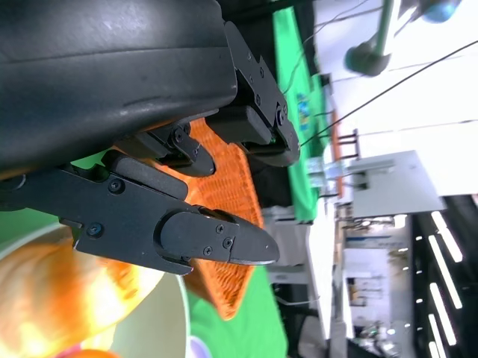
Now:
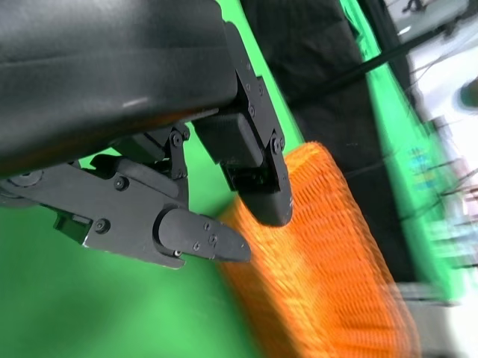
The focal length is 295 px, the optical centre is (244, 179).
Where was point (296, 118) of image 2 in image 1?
hidden
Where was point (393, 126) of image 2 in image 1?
[291, 69]
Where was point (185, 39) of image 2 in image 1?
on the gripper
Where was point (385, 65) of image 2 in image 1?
[291, 9]
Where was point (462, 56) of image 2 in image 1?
[360, 19]
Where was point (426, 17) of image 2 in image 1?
out of view
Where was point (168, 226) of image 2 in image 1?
moved
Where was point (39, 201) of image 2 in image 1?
on the gripper
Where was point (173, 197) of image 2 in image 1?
on the gripper
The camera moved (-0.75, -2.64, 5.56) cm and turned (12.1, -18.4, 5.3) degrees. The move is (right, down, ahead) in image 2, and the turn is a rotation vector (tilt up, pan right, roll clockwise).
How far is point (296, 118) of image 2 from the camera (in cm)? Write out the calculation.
In image 1: hidden, so can't triangulate
Estimated depth ≈ 82.5 cm
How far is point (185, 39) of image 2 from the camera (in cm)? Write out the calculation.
In image 1: it moves with the camera, so can't triangulate
Estimated depth ≈ 7.7 cm
